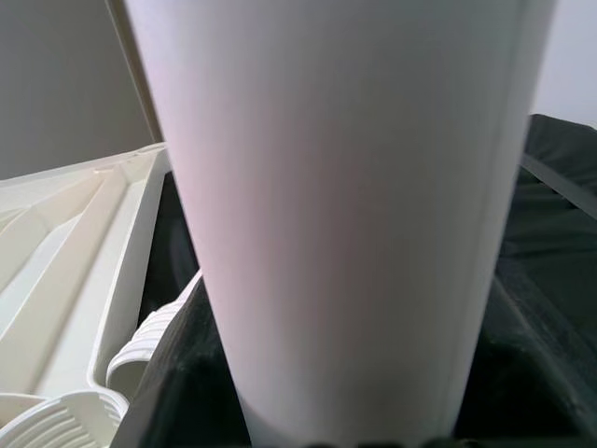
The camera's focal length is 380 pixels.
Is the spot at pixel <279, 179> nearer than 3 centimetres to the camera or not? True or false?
false
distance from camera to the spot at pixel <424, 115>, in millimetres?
40
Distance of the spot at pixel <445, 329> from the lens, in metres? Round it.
0.06
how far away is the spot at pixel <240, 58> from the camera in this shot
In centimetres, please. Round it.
4
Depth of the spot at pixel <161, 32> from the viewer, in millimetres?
40
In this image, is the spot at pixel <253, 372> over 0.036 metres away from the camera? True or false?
true
